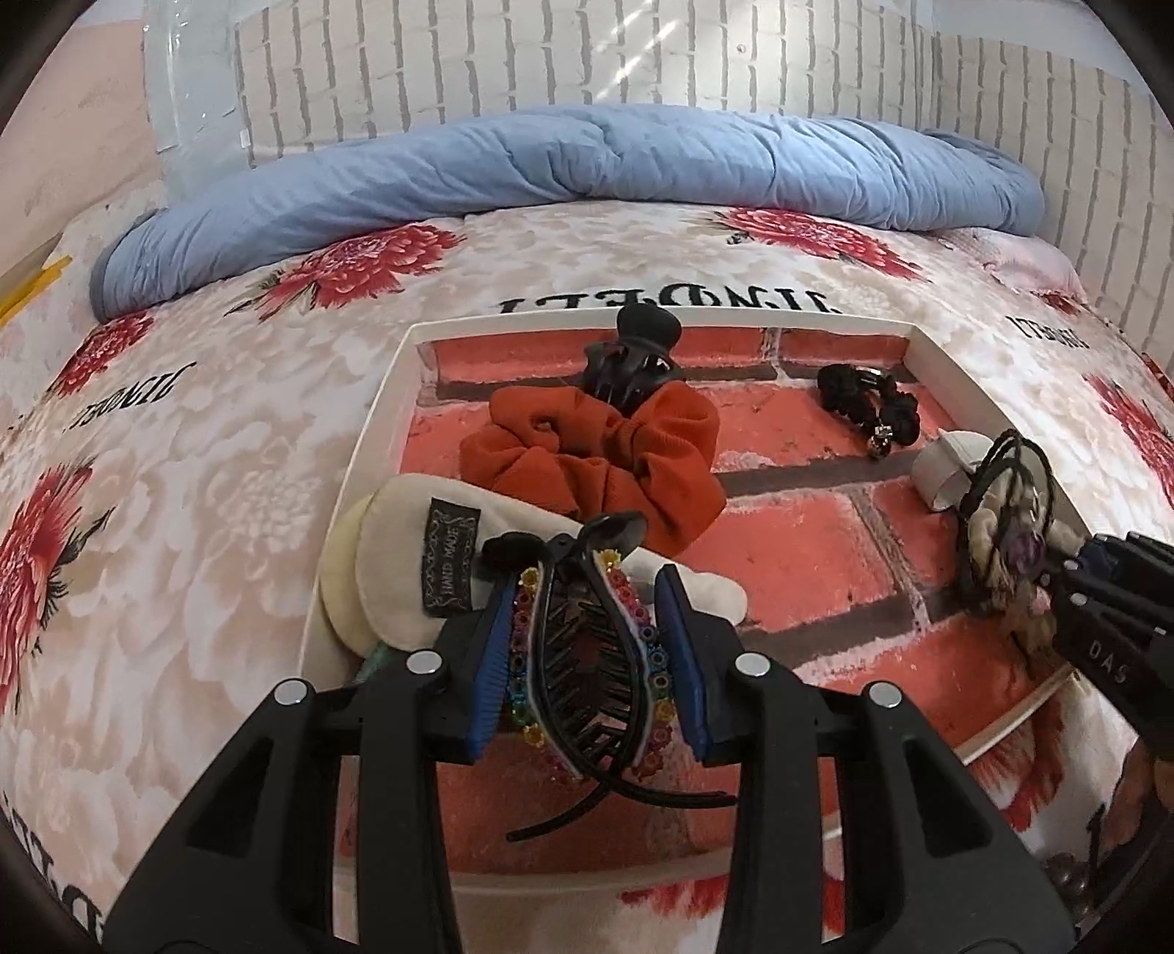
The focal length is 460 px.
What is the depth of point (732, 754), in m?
0.063
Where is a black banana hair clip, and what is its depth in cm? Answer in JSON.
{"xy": [587, 646], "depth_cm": 10.7}
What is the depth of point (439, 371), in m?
0.238
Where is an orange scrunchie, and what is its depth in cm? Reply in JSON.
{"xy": [594, 456], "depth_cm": 15.8}
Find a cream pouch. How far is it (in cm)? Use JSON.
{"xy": [412, 535], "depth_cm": 11.2}
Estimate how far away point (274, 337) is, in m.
0.315
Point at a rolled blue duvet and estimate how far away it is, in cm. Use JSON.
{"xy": [573, 169], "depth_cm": 52.5}
